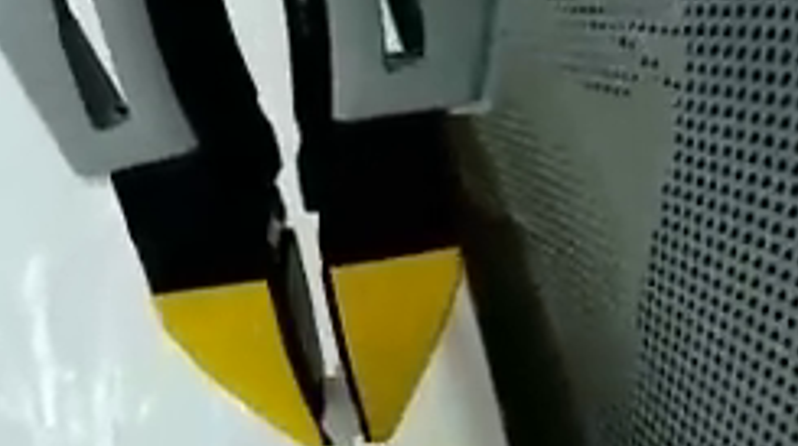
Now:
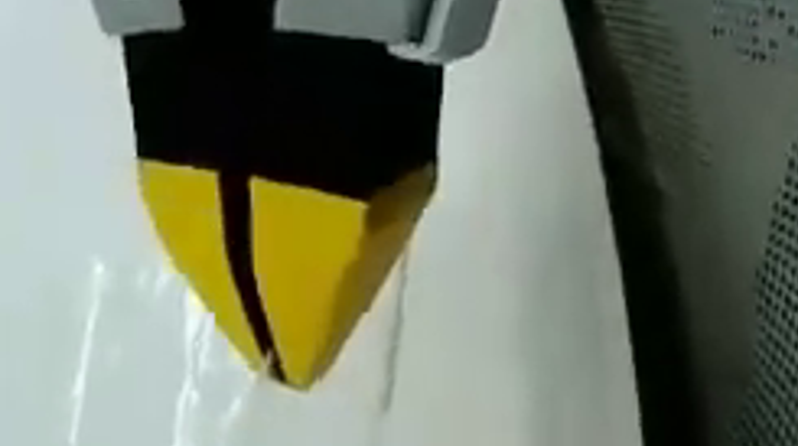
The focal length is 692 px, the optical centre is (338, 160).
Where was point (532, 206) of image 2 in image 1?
hidden
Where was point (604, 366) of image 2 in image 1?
[478, 411]
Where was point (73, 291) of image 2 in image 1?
out of view
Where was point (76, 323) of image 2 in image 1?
out of view
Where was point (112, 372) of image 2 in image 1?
out of view
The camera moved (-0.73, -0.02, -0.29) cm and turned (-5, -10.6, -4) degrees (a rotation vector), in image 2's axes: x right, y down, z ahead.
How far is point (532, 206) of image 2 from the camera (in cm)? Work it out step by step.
In image 1: hidden, so can't triangulate
Depth ≈ 20.3 cm
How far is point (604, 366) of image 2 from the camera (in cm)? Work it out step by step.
In image 1: (478, 411)
Lens distortion: too large to triangulate
Depth ≈ 17.0 cm
